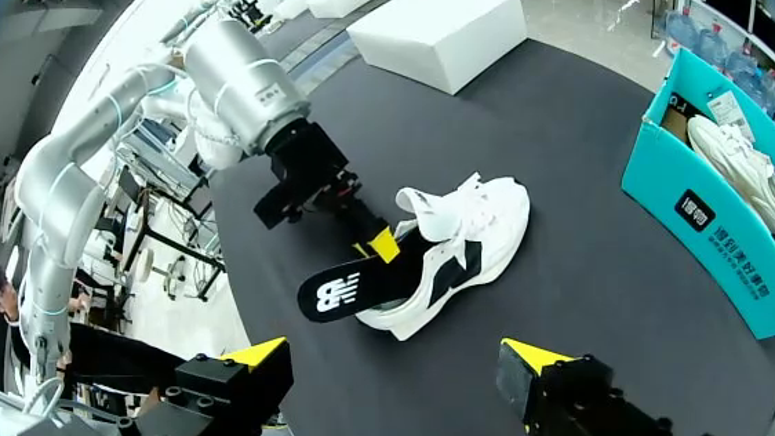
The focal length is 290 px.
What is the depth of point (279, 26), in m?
1.701
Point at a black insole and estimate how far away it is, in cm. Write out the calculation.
Location: (349, 289)
Opposite edges: (358, 259), (378, 304)
Apparent span = sqrt((378 - 358)^2 + (304 - 259)^2) = 49 px
True span: about 6.2 cm
Distance from the camera = focal length * true span / apparent span = 290 * 6.2 / 49 = 36.7 cm
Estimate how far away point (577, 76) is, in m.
0.465
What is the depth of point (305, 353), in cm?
46.3
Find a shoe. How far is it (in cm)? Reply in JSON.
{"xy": [475, 226], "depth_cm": 35.2}
